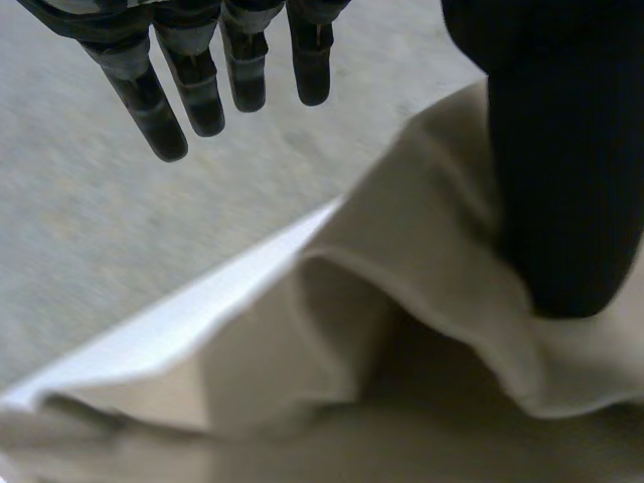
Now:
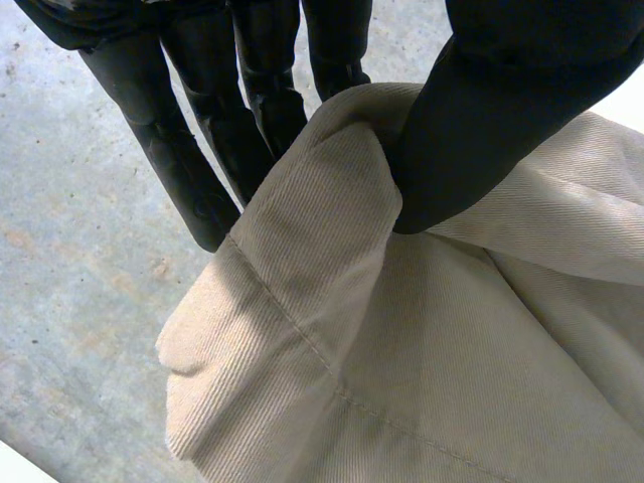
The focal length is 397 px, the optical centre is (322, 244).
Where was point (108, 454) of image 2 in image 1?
out of view
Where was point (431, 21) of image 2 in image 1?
out of view
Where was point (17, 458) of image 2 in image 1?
out of view
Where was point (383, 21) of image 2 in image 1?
out of view
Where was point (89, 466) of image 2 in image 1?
out of view
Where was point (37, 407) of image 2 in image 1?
out of view
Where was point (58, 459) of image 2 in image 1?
out of view
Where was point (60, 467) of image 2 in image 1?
out of view
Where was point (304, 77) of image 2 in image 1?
out of view
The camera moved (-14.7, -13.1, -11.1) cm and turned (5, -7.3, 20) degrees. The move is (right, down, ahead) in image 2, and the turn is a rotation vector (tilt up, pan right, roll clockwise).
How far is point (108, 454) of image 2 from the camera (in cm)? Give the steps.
Match in image 1: out of view, so can't triangulate
Depth by eye: about 59.7 cm
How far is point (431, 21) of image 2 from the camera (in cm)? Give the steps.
Match in image 1: out of view, so can't triangulate
Depth by eye: about 76.2 cm
